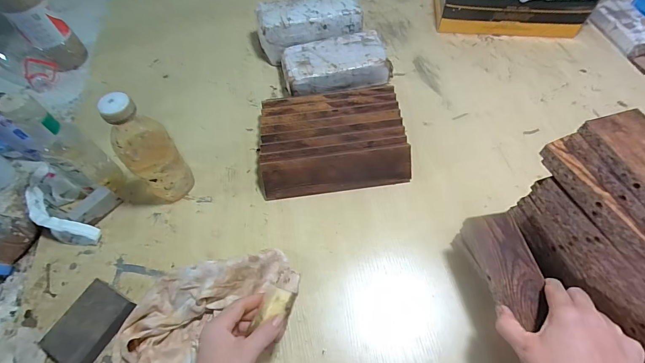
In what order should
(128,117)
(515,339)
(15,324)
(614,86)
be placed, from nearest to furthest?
(515,339) < (128,117) < (15,324) < (614,86)

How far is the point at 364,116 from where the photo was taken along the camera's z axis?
588mm

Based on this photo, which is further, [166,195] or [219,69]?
[219,69]

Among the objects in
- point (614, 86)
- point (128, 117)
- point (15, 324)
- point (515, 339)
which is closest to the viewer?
point (515, 339)

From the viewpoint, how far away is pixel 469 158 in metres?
0.593

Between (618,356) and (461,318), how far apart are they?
0.583ft

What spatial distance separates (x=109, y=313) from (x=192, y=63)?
534 millimetres

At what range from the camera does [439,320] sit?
454mm

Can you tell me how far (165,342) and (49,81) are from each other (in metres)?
0.649

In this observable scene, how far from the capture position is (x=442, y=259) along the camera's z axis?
50.1 cm

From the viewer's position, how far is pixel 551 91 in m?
0.676

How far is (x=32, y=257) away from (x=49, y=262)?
4.1 cm

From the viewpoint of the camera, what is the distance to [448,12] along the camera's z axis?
0.739 metres

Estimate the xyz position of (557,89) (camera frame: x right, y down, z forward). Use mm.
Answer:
(480, -189, 679)

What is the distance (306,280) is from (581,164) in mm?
362

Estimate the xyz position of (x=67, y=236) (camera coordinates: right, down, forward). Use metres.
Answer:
(-0.395, 0.085, 0.514)

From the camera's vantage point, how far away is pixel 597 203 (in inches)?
13.00

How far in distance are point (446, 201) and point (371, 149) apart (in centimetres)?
15.2

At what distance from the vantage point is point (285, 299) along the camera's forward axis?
0.391 metres

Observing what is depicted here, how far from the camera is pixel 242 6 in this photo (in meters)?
0.832

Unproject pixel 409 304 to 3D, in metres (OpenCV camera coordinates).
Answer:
(0.123, 0.174, 0.468)

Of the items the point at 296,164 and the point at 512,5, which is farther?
the point at 512,5

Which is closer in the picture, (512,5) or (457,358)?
(457,358)
